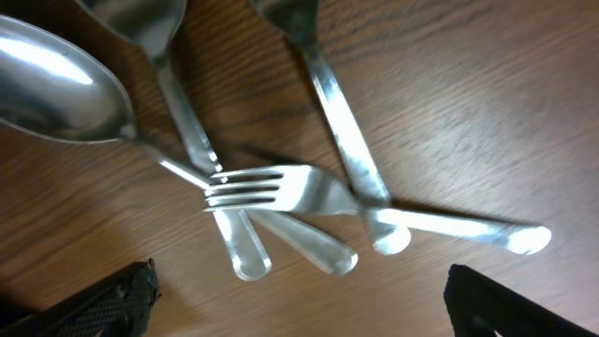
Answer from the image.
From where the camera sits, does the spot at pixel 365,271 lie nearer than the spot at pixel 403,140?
No
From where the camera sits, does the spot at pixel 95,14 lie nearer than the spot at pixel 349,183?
Yes
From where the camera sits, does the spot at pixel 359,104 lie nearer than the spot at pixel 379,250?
Yes
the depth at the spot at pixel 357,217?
Approx. 0.160 m
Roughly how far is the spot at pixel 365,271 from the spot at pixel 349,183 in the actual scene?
Approx. 0.063 m
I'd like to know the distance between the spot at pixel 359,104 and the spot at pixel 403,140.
Approx. 0.029 m
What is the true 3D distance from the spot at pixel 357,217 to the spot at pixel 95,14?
Approx. 0.141 m
